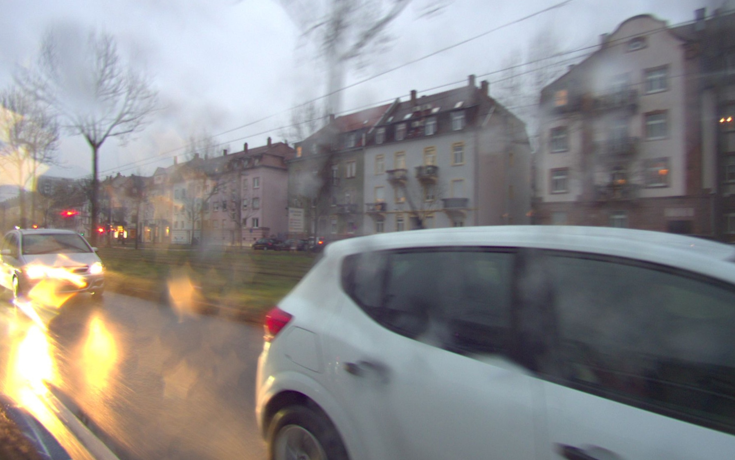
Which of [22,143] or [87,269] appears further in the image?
[22,143]

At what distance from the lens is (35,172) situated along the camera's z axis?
25.1 m

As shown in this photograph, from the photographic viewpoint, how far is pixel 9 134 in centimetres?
2224

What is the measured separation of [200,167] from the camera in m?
31.4

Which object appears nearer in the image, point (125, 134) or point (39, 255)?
point (39, 255)

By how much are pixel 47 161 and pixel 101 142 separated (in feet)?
47.8

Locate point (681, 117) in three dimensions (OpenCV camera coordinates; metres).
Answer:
(22.26, -7.77, 29.54)

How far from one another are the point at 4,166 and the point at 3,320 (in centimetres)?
2263

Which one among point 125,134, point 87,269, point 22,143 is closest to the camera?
point 87,269

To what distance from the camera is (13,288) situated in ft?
28.9

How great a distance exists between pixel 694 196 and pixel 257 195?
5211cm

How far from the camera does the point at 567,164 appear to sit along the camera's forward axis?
3454 centimetres

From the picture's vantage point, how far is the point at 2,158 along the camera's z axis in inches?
913

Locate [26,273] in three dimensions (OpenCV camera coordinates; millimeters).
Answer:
(-7626, 932, 8924)

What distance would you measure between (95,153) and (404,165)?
109 feet

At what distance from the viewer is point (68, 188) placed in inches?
2267

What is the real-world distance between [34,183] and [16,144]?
5118 mm

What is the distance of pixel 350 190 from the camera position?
165 ft

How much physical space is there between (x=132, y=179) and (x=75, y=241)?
35.5 meters

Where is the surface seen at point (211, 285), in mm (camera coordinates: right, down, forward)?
(-3757, 1300, 9735)

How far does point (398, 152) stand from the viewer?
1795 inches

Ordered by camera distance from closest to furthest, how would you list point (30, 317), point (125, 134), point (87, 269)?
point (30, 317), point (87, 269), point (125, 134)

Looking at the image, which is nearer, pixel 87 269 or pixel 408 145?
pixel 87 269
